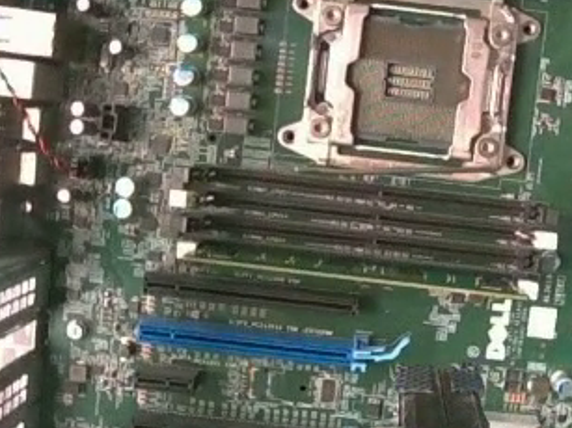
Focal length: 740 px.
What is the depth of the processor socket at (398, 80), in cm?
30.6
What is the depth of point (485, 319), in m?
0.313
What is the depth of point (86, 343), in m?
0.314
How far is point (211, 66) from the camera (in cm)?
30.7
